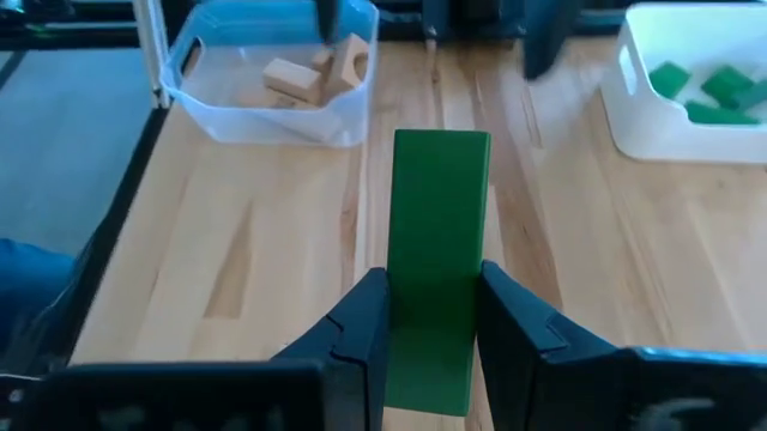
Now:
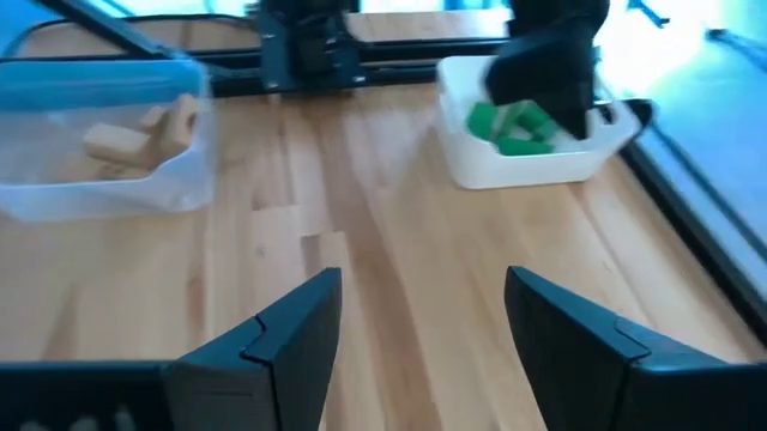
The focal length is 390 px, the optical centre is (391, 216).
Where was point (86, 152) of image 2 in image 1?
[266, 84]
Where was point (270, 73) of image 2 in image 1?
[431, 18]
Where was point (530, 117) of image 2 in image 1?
[724, 83]
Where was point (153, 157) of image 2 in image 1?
[321, 93]
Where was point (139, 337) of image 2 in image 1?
[301, 253]
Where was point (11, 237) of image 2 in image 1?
[206, 153]
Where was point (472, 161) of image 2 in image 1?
[651, 126]
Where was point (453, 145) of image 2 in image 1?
[630, 107]
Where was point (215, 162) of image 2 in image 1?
[372, 103]
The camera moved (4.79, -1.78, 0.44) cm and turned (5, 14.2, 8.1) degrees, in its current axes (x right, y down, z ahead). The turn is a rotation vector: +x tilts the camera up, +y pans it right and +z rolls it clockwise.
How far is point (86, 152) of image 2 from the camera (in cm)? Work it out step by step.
In image 1: (266, 84)
Lens distortion: small
Without the rotation = (266, 84) rotated by (-5, -14.2, -8.1) degrees = (135, 135)
Shift in x = 135 − 86 = 49 px
Pixels from centre = 135 − 391 = -256 px
Depth = (focal length × move right − pixels from centre × move ahead) / shift = (390 × 4.79 − (-256) × 0.44) / 49 = (1868.1 − (-112.64)) / 49 = 1980.74 / 49 = 40.4 cm
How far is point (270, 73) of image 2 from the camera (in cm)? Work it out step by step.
In image 1: (431, 18)
Lens distortion: small
Without the rotation = (431, 18) rotated by (-5, -14.2, -8.1) degrees = (309, 60)
Shift in x = 309 − 270 = 39 px
Pixels from centre = 309 − 391 = -82 px
Depth = (focal length × move right − pixels from centre × move ahead) / shift = (390 × 4.79 − (-82) × 0.44) / 39 = (1868.1 − (-36.08)) / 39 = 1904.18 / 39 = 48.8 cm
